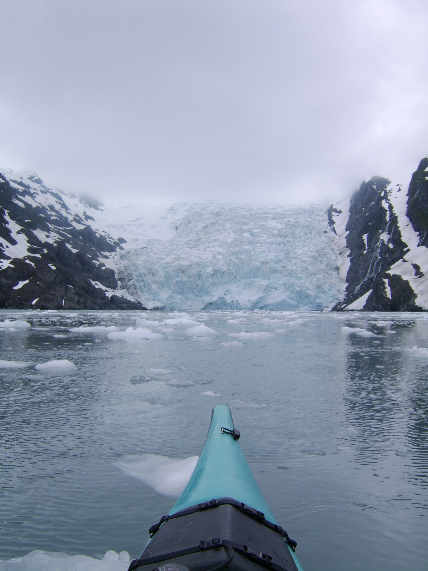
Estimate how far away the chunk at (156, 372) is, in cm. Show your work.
Opposite edges: (144, 370), (172, 373)
Physical size ≈ 35.6 cm
Size in pixels = √((172 − 144)² + (373 − 370)²) = 28 px
Focal length ≈ 510 px
Depth = focal length × physical size / size in pixels = 510 × 35.6 / 28 = 648.4 cm
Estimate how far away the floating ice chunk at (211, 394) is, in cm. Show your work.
Opposite edges: (202, 392), (222, 395)
Physical size ≈ 19.1 cm
Size in pixels = √((222 − 202)² + (395 − 392)²) = 20 px
Depth = focal length × physical size / size in pixels = 510 × 19.1 / 20 = 487.1 cm
